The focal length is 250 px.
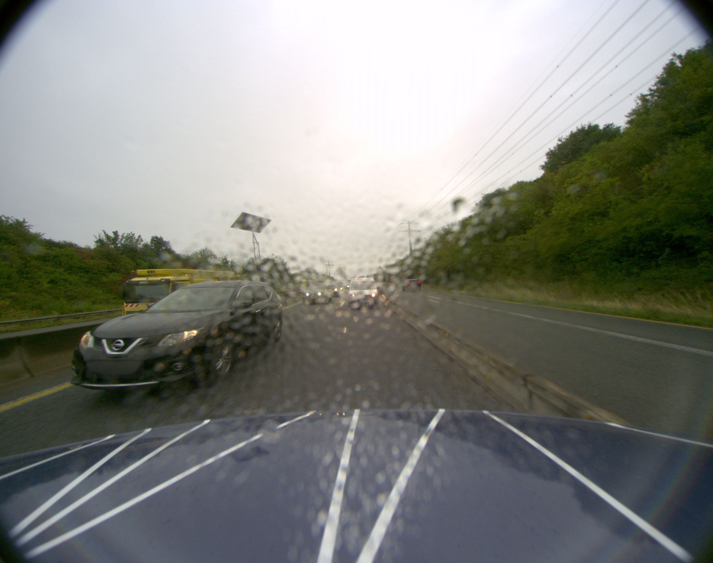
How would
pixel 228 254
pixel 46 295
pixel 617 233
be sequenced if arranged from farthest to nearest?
pixel 228 254 → pixel 46 295 → pixel 617 233

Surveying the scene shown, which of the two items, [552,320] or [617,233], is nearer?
[552,320]

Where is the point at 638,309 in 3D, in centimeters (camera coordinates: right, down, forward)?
(1032, 91, 922)

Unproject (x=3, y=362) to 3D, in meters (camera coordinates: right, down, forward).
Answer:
(-6.10, 1.34, 4.31)

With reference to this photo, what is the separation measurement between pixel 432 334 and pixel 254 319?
12.8ft

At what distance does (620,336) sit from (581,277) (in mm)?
9807

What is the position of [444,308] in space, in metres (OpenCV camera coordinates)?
(4.84, 1.31, 13.92)

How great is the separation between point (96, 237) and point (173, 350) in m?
47.2

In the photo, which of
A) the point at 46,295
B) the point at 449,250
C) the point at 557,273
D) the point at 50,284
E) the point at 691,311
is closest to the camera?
the point at 691,311

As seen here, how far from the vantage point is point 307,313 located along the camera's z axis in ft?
45.3

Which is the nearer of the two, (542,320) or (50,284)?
(542,320)

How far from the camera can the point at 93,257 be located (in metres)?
32.4

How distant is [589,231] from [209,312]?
18.4 meters

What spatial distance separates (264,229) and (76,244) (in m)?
31.4

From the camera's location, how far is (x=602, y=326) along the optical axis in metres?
7.68

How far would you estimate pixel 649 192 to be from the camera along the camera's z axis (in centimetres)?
1318

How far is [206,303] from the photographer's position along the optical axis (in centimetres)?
566

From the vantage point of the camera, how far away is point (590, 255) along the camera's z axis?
13.7 meters

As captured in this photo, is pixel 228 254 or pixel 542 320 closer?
pixel 542 320

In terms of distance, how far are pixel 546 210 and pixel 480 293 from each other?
9116 mm

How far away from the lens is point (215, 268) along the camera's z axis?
5411 centimetres

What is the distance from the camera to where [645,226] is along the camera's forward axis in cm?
1114

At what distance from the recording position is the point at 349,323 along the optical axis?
32.9 ft
